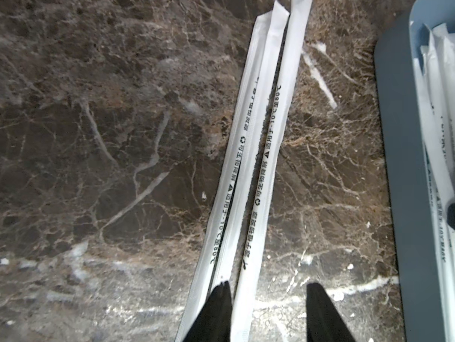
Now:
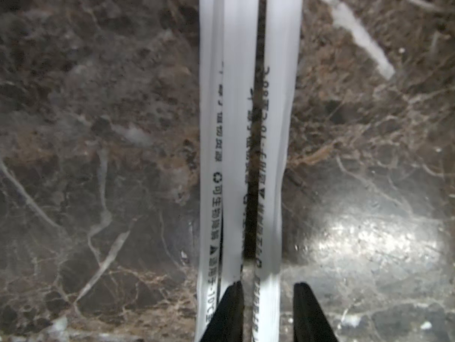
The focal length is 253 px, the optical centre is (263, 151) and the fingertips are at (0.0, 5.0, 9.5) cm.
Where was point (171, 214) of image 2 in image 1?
[202, 164]
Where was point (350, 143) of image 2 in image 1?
[314, 138]
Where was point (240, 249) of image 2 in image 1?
[246, 193]
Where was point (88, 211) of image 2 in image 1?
[142, 152]
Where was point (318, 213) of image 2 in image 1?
[294, 177]
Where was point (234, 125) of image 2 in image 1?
[258, 111]
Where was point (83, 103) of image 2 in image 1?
[164, 80]
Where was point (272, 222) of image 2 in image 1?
[269, 178]
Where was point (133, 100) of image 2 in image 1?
[197, 86]
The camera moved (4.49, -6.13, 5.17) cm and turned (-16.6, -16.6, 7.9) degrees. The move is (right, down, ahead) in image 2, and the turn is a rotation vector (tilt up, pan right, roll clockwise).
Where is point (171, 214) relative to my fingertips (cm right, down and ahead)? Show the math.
Same point in image 1: (202, 164)
Lens distortion: small
With the camera's turn undone = (202, 164) rotated by (16.6, 16.6, -7.9) degrees = (273, 93)
Shift in y = 93 - 214 = -121 px
Pixels from centre = 93 - 151 = -58 px
Depth = (focal length * move down - pixels from centre * move ahead) / shift = (253 * (-6.13) - (-58) * 5.17) / (-121) = (-1550.89 - (-299.86)) / (-121) = -1251.03 / (-121) = 10.3 cm
Right of the camera ~ -3.7 cm
Down from the camera ~ 2.4 cm
Offset = (right, down, depth) - fingertips = (-3.7, 2.4, 10.3) - (0.0, 5.0, 9.5) = (-3.7, -2.6, 0.8) cm
Between the fingers? no
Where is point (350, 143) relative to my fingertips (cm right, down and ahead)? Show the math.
Same point in image 1: (314, 138)
Lens distortion: small
With the camera's turn undone = (314, 138) rotated by (16.6, 16.6, -7.9) degrees = (396, 41)
Shift in y = 41 - 143 = -102 px
Pixels from centre = 41 - 151 = -110 px
Depth = (focal length * move down - pixels from centre * move ahead) / shift = (253 * (-6.13) - (-110) * 5.17) / (-102) = (-1550.89 - (-568.7)) / (-102) = -982.19 / (-102) = 9.6 cm
Right of the camera = (x - centre x) * depth / focal length = (350 - 263) * 9.6 / 253 = 3.3 cm
Down from the camera = (y - centre y) * depth / focal length = (143 - 151) * 9.6 / 253 = -0.3 cm
Offset = (right, down, depth) - fingertips = (3.3, -0.3, 9.6) - (0.0, 5.0, 9.5) = (3.3, -5.3, 0.1) cm
Between the fingers? no
